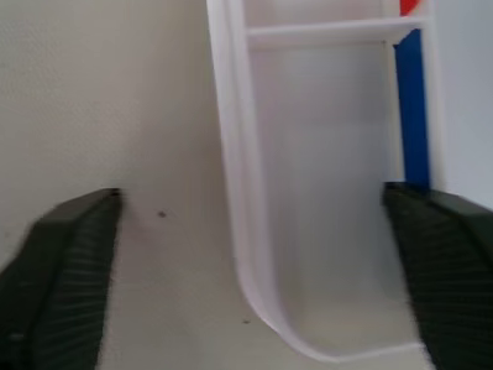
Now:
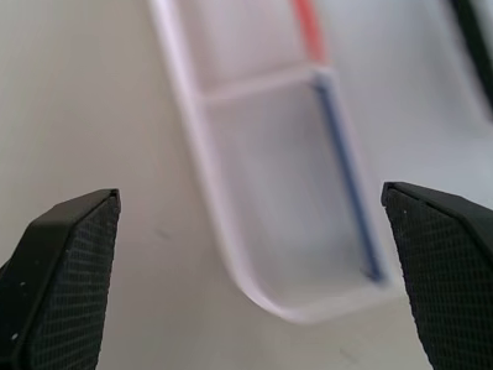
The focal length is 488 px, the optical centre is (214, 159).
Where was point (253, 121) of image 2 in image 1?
[307, 80]
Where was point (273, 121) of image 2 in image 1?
[333, 85]
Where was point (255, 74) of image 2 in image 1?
[320, 16]
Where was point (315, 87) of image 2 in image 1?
[395, 44]
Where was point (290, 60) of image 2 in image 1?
[371, 5]
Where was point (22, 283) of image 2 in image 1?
on the gripper
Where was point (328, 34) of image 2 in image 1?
out of view
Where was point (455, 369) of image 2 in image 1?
on the gripper
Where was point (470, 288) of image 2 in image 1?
on the gripper
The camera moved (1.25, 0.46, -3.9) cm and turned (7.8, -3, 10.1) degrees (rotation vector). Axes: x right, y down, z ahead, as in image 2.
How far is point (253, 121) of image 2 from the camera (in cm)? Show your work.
Match in image 1: (307, 80)
Lens distortion: small
Corrected for the turn = (307, 80) rotated by (-7.8, 3, -10.1) degrees = (323, 129)
Shift in x = 323 - 253 = 70 px
Pixels from centre = 323 - 214 = 109 px
Depth = (focal length * move right - pixels from centre * move ahead) / shift = (488 * 1.25 - 109 * (-3.9)) / 70 = (610 - (-425.1)) / 70 = 1035.1 / 70 = 14.8 cm
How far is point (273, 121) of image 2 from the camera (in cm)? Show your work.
Match in image 1: (333, 85)
Lens distortion: small
Corrected for the turn = (333, 85) rotated by (-7.8, 3, -10.1) degrees = (349, 129)
Shift in x = 349 - 273 = 76 px
Pixels from centre = 349 - 214 = 135 px
Depth = (focal length * move right - pixels from centre * move ahead) / shift = (488 * 1.25 - 135 * (-3.9)) / 76 = (610 - (-526.5)) / 76 = 1136.5 / 76 = 15.0 cm
